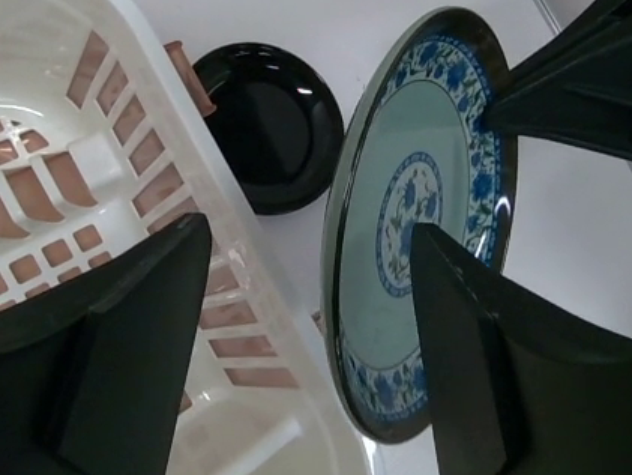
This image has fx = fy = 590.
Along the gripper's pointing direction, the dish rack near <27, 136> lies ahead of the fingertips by 19.5 centimetres.
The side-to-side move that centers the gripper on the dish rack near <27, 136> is 21.0 centimetres to the left.
